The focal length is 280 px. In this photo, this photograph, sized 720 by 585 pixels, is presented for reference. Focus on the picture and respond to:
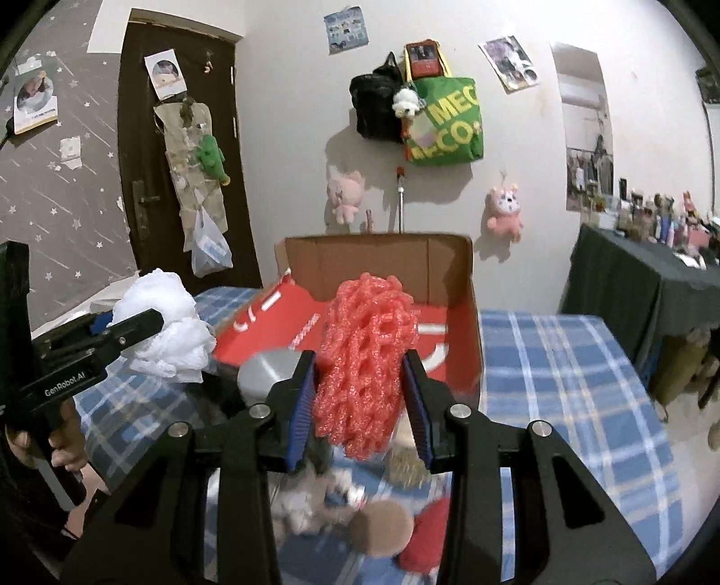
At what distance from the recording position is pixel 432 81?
847mm

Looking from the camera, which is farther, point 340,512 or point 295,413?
point 340,512

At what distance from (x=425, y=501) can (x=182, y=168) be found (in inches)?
56.31

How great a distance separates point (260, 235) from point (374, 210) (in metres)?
0.750

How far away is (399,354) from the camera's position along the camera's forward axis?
112 millimetres

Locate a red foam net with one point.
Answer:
(365, 360)

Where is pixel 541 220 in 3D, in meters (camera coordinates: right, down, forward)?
(0.869, -0.317, 1.083)

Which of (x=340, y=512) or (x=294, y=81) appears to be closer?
(x=340, y=512)

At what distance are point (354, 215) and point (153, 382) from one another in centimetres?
112.1

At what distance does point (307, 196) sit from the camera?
1.438 meters

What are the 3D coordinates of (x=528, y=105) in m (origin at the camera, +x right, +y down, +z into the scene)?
(0.778, -0.827, 0.878)

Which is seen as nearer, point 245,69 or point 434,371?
point 434,371

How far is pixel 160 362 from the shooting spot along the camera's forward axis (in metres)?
0.168

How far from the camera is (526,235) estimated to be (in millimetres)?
1140

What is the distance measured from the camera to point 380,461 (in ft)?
0.777

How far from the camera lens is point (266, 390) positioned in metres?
0.175

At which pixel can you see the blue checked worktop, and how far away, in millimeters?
(563,383), 279 millimeters

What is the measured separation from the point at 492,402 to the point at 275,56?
1798mm

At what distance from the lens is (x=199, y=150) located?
3.590ft
